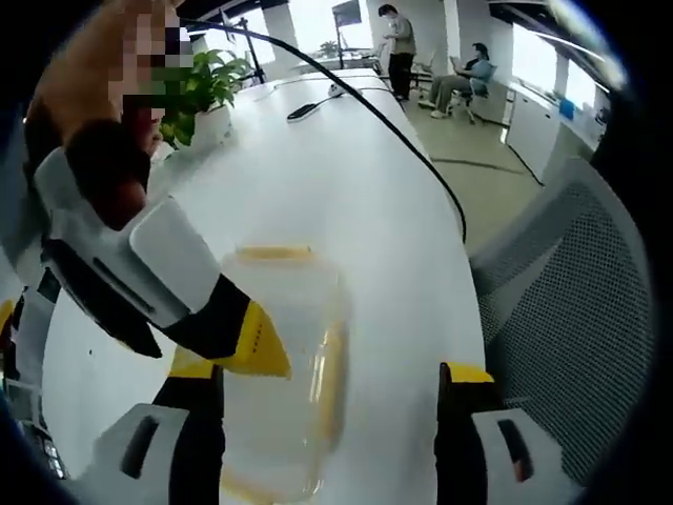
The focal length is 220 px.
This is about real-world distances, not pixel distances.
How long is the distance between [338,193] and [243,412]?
0.292m

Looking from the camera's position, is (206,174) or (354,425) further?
(206,174)

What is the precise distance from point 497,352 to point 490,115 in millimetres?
3859

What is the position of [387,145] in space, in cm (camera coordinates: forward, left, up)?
(37.3, -10.3, 21.7)

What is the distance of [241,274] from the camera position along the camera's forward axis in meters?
0.247

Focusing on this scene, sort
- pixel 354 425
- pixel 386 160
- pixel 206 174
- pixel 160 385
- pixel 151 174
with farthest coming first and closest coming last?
pixel 151 174 → pixel 206 174 → pixel 386 160 → pixel 160 385 → pixel 354 425

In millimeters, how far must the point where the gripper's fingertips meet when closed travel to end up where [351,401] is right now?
77

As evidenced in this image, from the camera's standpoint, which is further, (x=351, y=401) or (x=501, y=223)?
(x=501, y=223)

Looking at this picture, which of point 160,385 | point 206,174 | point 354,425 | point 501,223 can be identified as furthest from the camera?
point 501,223

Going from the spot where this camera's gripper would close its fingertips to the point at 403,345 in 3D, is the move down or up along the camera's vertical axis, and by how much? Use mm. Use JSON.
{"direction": "down", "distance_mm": 25}

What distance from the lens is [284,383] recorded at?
0.567ft

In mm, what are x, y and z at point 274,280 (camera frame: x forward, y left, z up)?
(236, 63, -21)

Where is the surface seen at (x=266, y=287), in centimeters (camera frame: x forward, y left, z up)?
(23.2, 7.2, -2.9)

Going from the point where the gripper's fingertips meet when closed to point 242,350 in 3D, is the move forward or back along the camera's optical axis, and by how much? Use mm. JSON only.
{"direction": "back", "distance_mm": 58}

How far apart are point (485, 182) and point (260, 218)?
1.884m

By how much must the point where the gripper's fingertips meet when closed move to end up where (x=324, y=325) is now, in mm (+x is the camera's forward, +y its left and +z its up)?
(77, 6, -10)

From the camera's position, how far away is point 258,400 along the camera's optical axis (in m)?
0.165

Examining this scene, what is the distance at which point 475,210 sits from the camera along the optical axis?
1.295 meters

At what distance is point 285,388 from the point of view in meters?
0.170

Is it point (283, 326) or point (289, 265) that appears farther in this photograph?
point (289, 265)

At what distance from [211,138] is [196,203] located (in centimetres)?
24.7

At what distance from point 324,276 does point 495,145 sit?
2826 millimetres

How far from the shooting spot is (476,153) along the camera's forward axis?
1709 millimetres

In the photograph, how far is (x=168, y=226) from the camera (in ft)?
0.141

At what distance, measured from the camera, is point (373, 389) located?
0.162 meters

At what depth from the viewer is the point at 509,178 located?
1474 mm

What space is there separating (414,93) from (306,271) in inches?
166.80
